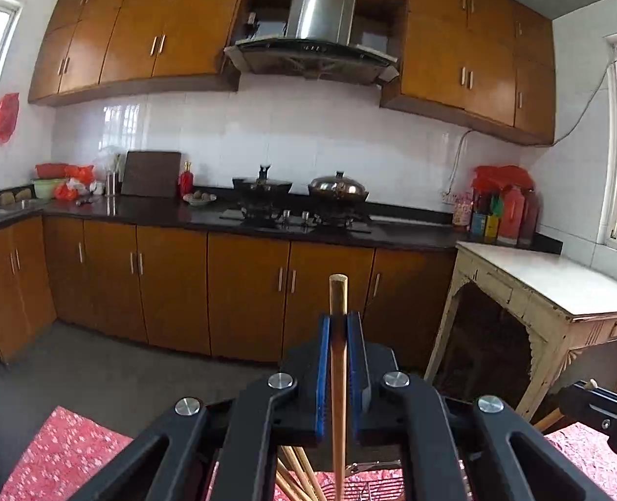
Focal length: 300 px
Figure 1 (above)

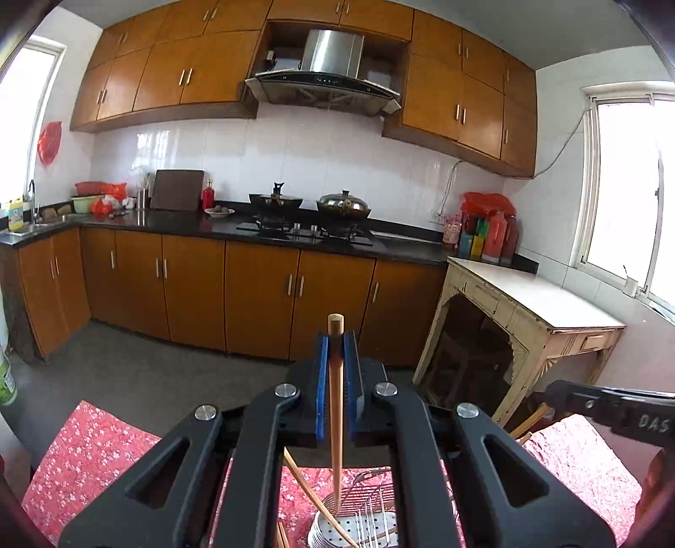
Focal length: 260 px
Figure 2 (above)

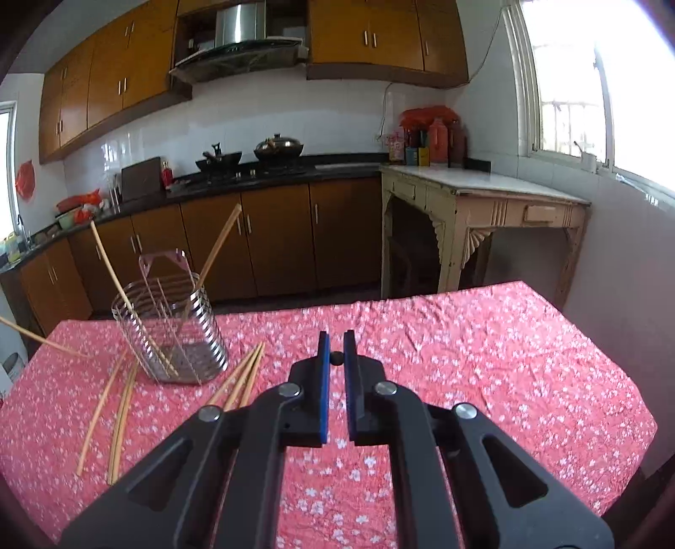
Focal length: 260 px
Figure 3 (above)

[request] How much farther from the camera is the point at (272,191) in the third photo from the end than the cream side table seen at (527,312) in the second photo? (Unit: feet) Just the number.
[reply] 2.5
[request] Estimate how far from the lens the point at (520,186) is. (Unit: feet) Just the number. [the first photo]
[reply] 5.0
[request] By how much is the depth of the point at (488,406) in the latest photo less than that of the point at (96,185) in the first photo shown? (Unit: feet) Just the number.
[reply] 4.6
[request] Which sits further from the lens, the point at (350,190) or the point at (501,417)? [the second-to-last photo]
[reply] point at (350,190)
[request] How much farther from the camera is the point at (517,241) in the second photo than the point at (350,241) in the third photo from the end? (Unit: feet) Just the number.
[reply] 1.1
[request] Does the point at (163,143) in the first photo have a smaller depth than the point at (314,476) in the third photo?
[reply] no
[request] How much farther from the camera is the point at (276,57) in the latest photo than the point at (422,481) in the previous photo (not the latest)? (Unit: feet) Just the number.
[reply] 3.8
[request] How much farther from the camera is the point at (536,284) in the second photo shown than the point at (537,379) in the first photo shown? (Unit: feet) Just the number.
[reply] 1.5
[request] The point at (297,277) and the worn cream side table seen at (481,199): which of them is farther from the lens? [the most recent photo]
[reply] point at (297,277)
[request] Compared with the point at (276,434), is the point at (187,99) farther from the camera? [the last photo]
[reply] yes
